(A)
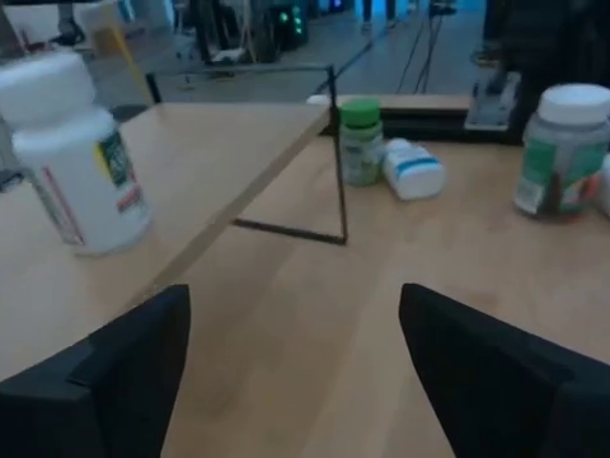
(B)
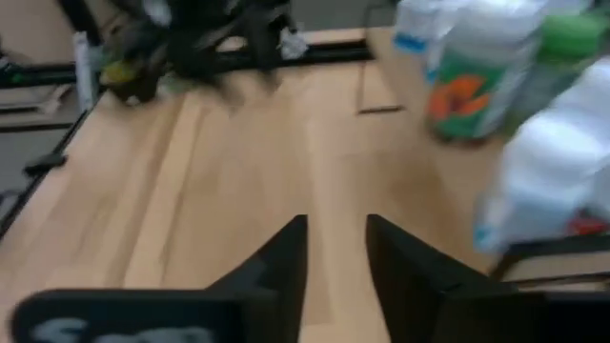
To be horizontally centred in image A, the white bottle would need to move right.
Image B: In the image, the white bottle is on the right.
